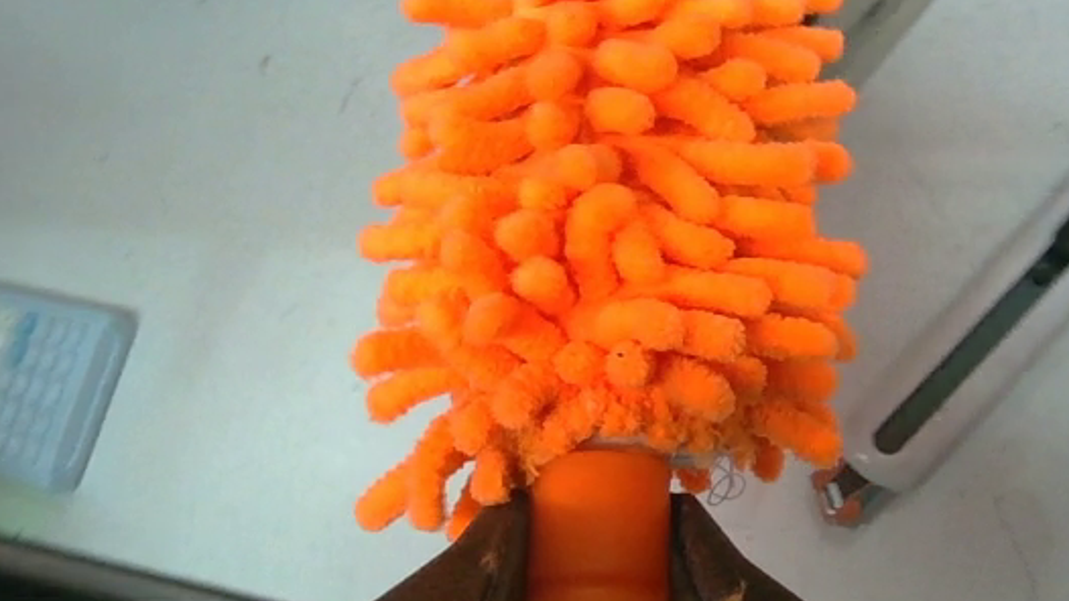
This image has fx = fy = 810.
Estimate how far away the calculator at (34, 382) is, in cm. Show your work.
True size: about 8.4 cm
Endpoints: (14, 480), (53, 295)
Size in pixels = sqrt((53 - 14)^2 + (480 - 295)^2) = 189 px
Depth = focal length * true size / size in pixels = 810 * 8.4 / 189 = 36.0 cm
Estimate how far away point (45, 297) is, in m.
0.36
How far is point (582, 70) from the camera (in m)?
0.14
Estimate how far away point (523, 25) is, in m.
0.14
